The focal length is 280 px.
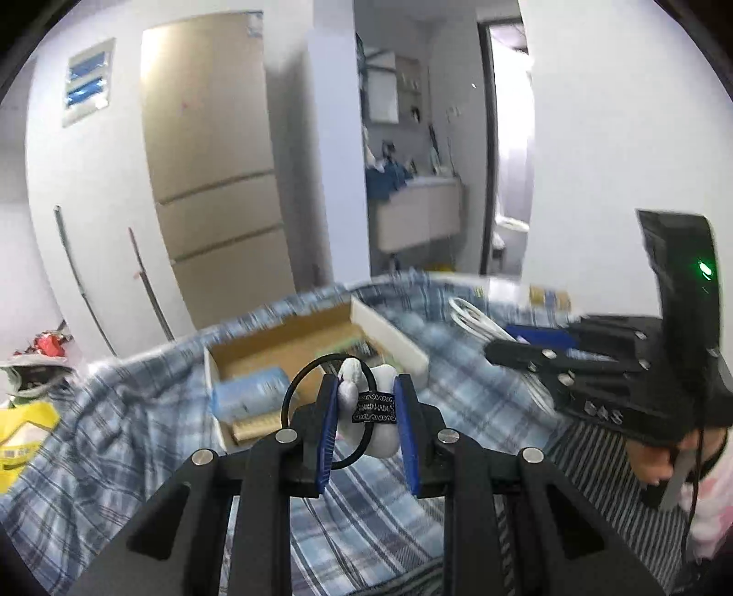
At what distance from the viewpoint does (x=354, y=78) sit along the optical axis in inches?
42.07

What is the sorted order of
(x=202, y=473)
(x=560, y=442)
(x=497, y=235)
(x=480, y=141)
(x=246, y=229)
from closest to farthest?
1. (x=202, y=473)
2. (x=560, y=442)
3. (x=246, y=229)
4. (x=480, y=141)
5. (x=497, y=235)

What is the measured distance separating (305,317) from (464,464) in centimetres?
37.3

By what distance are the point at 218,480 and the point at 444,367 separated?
1.098ft

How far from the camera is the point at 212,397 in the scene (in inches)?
9.59

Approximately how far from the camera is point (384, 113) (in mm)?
1640

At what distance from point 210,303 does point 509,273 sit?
2389 millimetres

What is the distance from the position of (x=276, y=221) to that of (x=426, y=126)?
1.587 m

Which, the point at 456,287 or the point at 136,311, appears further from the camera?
the point at 136,311

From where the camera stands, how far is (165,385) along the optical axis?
0.331m

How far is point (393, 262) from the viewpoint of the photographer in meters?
2.219

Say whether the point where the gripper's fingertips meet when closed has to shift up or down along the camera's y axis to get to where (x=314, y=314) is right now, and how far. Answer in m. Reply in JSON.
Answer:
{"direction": "up", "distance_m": 0.027}

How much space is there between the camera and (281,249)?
47.75 inches

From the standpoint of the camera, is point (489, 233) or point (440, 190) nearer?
point (440, 190)

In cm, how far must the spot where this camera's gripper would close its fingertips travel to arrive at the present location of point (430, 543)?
17.3

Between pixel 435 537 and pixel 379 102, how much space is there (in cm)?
216.5

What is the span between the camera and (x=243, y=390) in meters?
0.245

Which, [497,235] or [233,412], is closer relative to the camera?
[233,412]

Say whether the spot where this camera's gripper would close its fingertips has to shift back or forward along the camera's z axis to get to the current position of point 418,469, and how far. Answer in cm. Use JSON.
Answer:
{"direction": "back", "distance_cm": 6.2}

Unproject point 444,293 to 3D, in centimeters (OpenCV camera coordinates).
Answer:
(13.0, -2.7, 46.0)

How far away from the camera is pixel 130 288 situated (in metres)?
1.208

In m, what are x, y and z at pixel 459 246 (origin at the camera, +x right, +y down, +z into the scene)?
(0.780, -0.531, 2.238)

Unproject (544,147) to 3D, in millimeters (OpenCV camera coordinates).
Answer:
(377, -343, 434)

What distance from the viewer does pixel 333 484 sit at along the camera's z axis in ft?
0.751

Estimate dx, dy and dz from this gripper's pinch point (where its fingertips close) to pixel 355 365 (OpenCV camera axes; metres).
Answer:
(-0.005, -0.008, 0.000)

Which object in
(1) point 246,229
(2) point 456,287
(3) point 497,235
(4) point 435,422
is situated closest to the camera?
(4) point 435,422

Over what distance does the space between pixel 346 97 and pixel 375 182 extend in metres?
0.505
